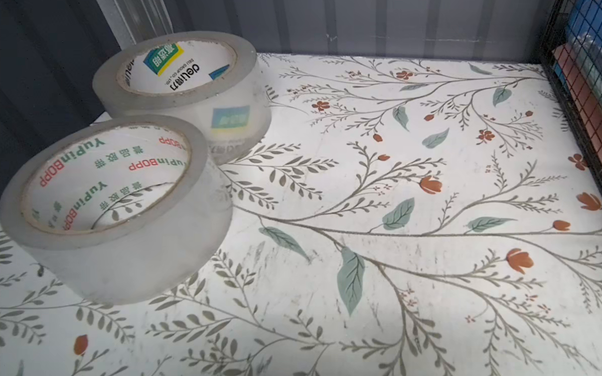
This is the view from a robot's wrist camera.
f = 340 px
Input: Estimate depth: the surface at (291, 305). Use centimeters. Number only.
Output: 18.0
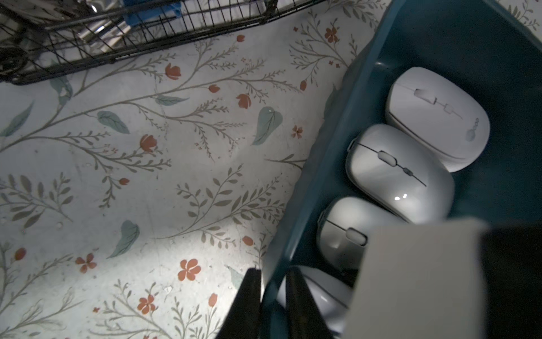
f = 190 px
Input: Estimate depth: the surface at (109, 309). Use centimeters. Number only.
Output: 13.4
